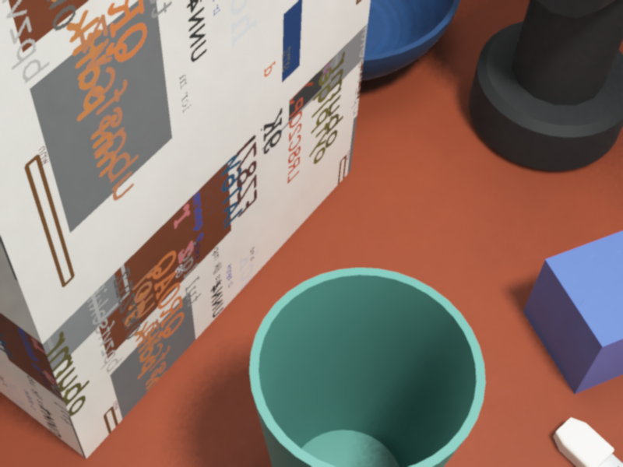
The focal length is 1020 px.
lens-to-spot at column 117, row 325 distance - 39 centimeters
distance camera to the spot at column 389, row 400 - 42 centimeters
further back: the spot at column 294, row 356 or the spot at column 608, row 444 - the spot at column 608, row 444
camera-to-spot at column 581, row 450 distance - 44 centimeters
deeper object, the spot at column 593, row 316 vs the spot at column 61, row 280 - the spot at column 593, row 316
direct distance the spot at column 294, row 356–the spot at column 61, row 280 - 9 centimeters
distance between the spot at column 581, row 450 and the spot at column 389, row 400 - 9 centimeters
